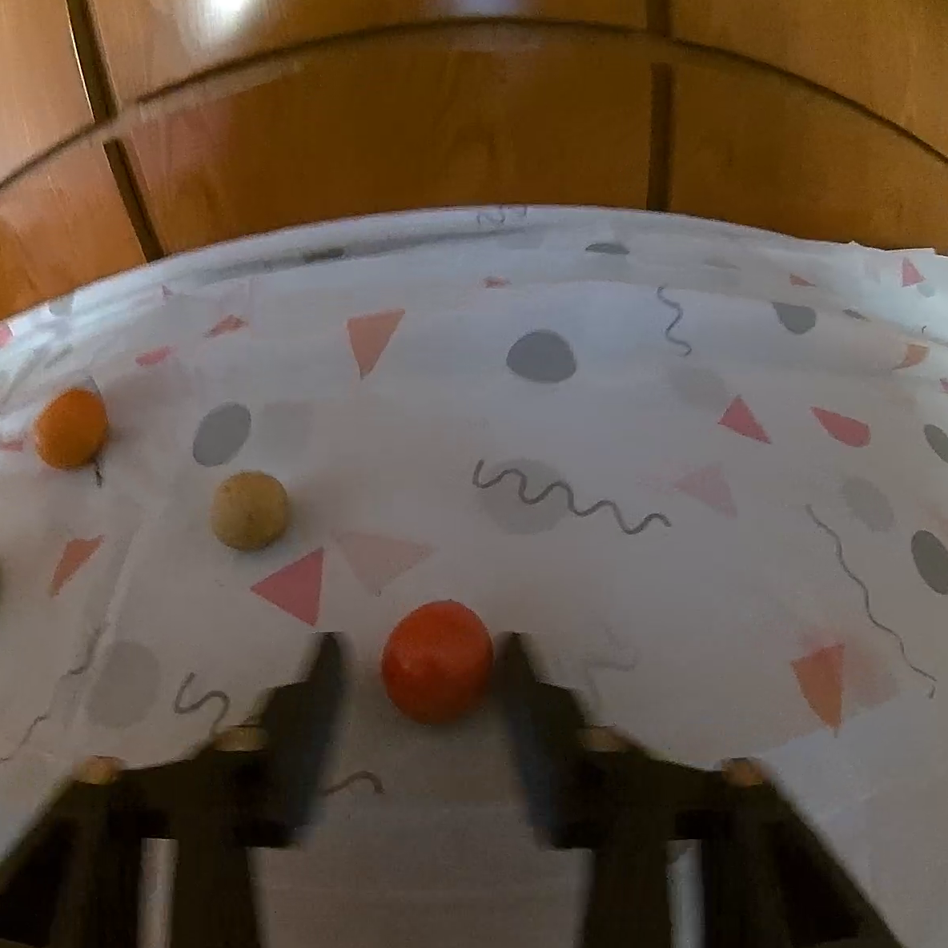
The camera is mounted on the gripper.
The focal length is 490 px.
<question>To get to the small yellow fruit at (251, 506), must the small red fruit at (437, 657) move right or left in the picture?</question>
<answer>left</answer>
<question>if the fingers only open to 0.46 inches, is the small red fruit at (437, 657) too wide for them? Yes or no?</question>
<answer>yes</answer>
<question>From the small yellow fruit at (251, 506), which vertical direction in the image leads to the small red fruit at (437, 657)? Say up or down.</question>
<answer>down</answer>
